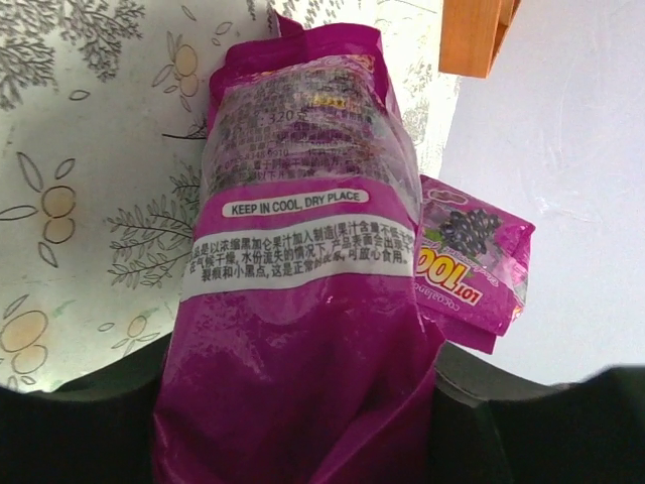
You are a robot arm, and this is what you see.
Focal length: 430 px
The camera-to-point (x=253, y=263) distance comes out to 3 inches.
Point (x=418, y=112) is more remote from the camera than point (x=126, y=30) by 12 inches.
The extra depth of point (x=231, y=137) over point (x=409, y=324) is 1 inch.
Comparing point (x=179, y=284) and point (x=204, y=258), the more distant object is point (x=179, y=284).
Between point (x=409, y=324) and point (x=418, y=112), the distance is 15 inches.
